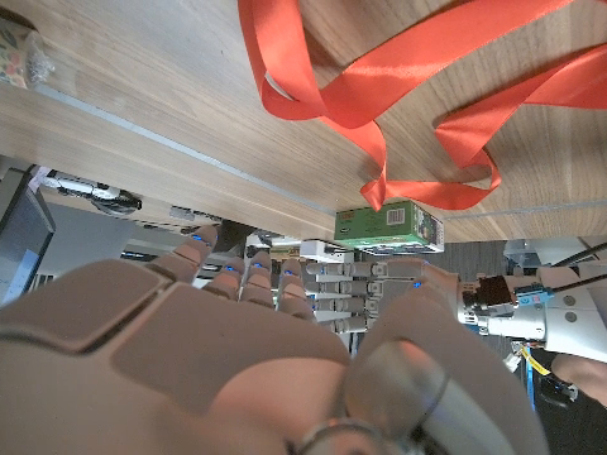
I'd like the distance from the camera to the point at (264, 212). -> Maybe 0.595 metres.
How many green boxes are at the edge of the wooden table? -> There is one green box at the table's edge.
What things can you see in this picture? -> I can see a red ribbon, a green box, a wooden table, robot hands and a screen.
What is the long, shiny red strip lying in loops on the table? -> A ribbon
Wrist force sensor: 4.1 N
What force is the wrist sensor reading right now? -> 4.1 N
